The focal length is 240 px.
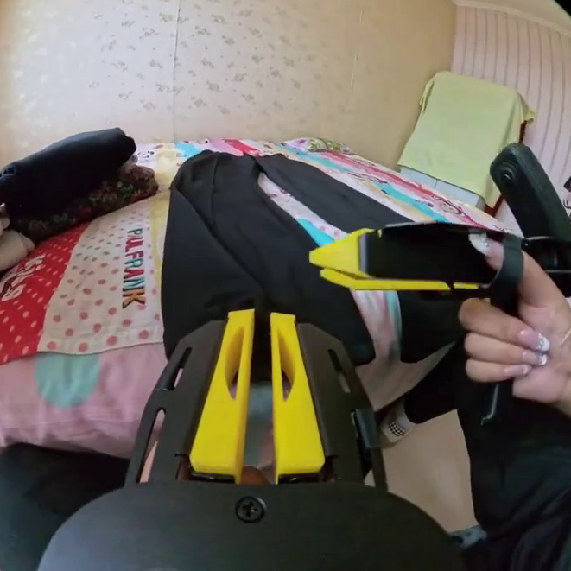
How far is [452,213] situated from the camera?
90.0 cm

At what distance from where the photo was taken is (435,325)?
1.061 feet

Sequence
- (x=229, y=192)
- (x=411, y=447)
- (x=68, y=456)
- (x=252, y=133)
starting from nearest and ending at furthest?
(x=68, y=456) < (x=229, y=192) < (x=411, y=447) < (x=252, y=133)

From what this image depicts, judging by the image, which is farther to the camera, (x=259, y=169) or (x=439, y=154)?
(x=439, y=154)

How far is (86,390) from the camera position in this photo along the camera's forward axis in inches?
5.85

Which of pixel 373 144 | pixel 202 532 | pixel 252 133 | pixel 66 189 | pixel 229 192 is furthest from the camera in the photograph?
pixel 373 144

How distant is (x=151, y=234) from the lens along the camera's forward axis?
327 millimetres

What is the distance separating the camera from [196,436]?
2.35 inches

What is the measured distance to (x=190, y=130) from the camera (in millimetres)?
1422

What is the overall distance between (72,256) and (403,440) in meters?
1.115

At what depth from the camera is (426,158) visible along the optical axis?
200.1cm

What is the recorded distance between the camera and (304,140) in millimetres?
1619

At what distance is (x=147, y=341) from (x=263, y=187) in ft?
1.888

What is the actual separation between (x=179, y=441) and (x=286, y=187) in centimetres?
70.8

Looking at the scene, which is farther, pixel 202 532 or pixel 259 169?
pixel 259 169

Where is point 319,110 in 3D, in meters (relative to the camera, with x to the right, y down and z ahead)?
(0.295, -1.401, 1.692)

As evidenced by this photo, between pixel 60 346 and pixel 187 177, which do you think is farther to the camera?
pixel 187 177

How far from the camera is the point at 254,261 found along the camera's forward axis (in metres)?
0.299

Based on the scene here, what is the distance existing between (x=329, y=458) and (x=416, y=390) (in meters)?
0.696

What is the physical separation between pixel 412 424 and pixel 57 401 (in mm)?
919

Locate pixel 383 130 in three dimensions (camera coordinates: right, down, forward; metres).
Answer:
(0.937, -1.481, 1.993)

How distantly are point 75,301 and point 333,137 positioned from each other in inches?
86.98

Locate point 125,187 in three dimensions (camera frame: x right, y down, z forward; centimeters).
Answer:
(-33.0, -22.0, 43.1)
